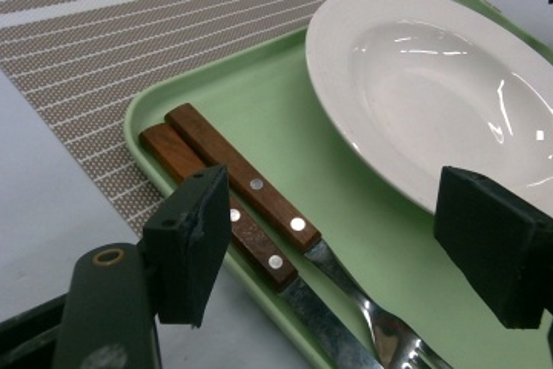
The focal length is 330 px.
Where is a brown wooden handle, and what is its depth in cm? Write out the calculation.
Position in the image: (217, 151)
Edge pixels: (173, 109), (311, 245)
Size in pixels = √((311 - 173)² + (245 - 109)²) = 194 px
Real size ≈ 9.8 cm
Depth = focal length · real size / size in pixels = 330 · 9.8 / 194 = 16.7 cm
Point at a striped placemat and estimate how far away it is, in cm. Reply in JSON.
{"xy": [80, 51], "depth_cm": 19.0}
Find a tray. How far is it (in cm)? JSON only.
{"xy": [251, 89], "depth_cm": 20.6}
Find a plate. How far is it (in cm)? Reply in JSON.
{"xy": [443, 96], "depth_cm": 25.5}
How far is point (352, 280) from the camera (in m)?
0.156
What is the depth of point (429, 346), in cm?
14.9
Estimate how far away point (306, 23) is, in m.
0.266
